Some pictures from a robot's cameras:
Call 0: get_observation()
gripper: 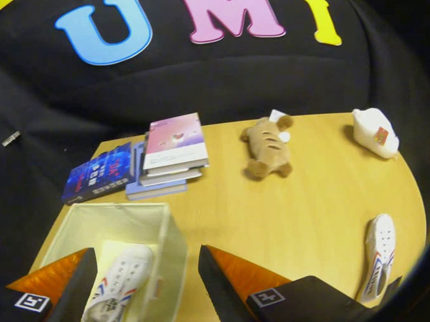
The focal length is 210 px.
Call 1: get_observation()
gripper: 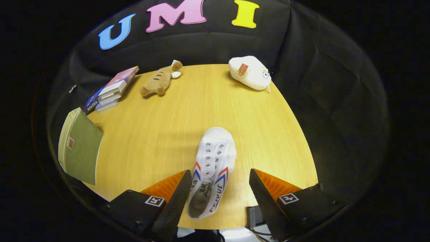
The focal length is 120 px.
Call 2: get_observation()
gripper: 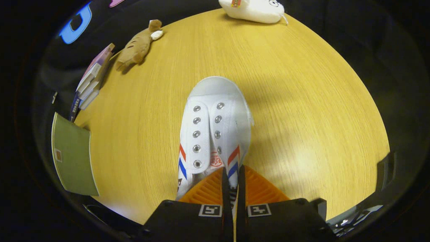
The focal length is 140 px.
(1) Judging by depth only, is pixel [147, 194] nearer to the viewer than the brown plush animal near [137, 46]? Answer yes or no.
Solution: Yes
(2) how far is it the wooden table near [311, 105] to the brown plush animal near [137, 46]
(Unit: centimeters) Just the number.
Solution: 48.1
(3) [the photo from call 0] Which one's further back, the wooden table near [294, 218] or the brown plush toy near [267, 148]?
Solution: brown plush toy
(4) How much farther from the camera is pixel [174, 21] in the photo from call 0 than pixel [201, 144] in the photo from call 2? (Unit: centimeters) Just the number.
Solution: 38.2
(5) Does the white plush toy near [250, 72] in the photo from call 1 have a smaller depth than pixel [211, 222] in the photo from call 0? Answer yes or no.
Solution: Yes
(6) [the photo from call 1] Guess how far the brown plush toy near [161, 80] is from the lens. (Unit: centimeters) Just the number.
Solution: 42.4
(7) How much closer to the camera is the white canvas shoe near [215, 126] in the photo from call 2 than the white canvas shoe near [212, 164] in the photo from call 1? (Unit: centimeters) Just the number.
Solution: 6.1
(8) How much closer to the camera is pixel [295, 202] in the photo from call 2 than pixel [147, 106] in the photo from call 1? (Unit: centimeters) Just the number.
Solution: 34.7
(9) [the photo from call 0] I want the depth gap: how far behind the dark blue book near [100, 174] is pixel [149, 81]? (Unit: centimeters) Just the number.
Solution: 12.6
